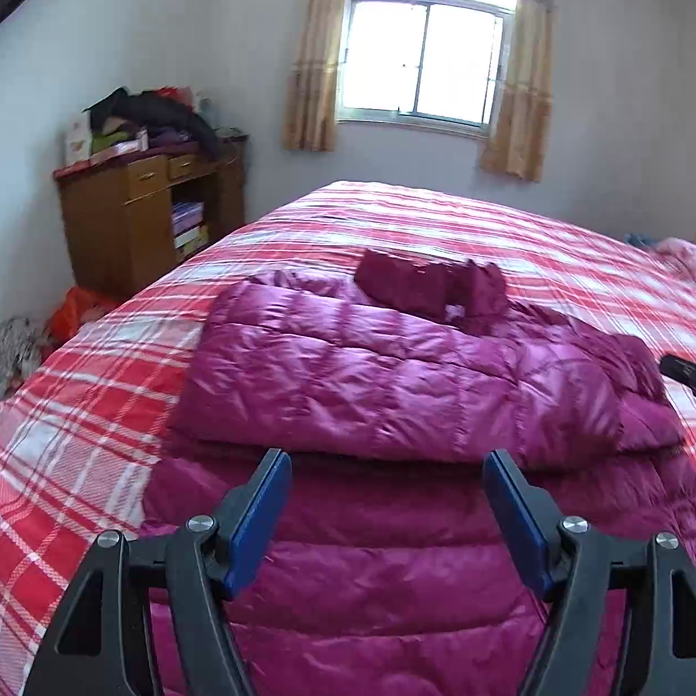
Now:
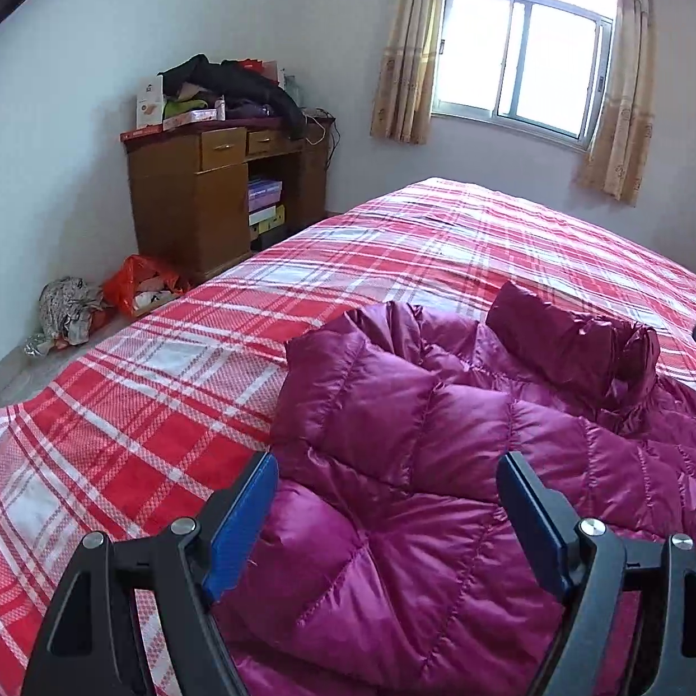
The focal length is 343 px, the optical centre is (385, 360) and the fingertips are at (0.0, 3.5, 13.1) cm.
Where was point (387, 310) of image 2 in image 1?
[273, 275]
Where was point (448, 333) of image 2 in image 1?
[315, 284]
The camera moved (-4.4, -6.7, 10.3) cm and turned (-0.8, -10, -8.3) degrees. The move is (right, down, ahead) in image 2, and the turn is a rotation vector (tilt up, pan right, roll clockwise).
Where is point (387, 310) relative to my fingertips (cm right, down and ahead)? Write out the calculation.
Same point in image 1: (273, 275)
Lens distortion: too large to triangulate
Depth by eye ≈ 23.0 cm
Right of the camera = (x - centre x) × depth / focal length = (387 - 385) × 23.0 / 343 = 0.1 cm
Down from the camera = (y - centre y) × depth / focal length = (310 - 360) × 23.0 / 343 = -3.4 cm
Offset = (right, down, depth) - fingertips = (0.1, -3.4, 23.0) - (0.0, 3.5, 13.1) = (0.1, -6.9, 9.9) cm
Between the fingers? no
